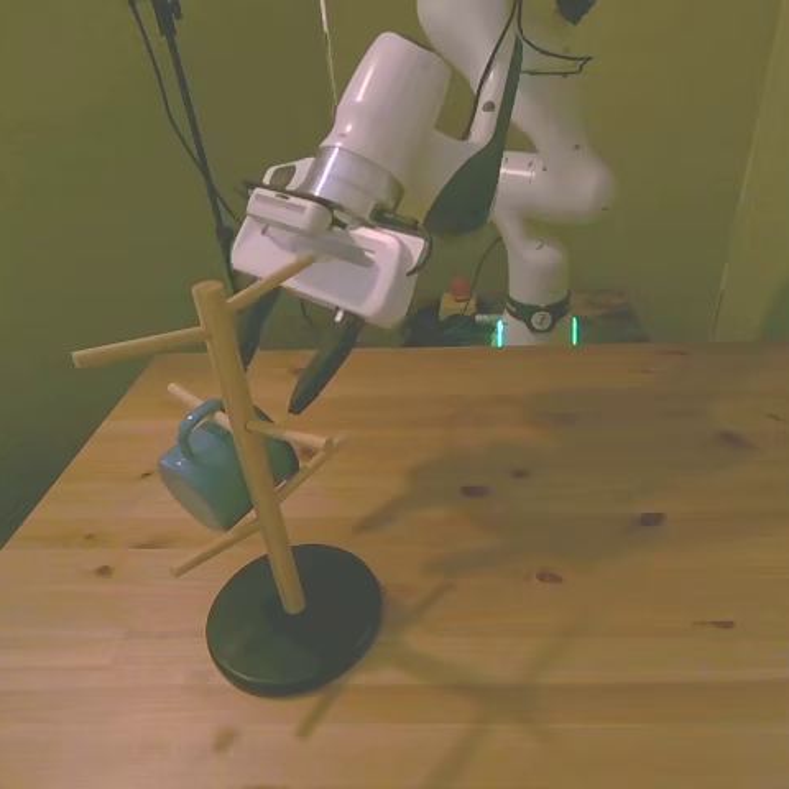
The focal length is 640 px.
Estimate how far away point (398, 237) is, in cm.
53.5
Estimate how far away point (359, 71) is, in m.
0.56
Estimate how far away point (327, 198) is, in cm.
55.0
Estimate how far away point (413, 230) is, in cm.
55.0
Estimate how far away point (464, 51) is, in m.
0.72
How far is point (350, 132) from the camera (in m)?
0.56
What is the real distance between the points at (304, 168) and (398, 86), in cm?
10.8
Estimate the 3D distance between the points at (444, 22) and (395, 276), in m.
0.36
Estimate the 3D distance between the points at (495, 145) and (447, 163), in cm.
6.6
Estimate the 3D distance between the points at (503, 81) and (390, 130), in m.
0.21
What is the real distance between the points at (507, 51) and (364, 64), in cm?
21.0
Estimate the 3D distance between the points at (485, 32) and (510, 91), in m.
0.07
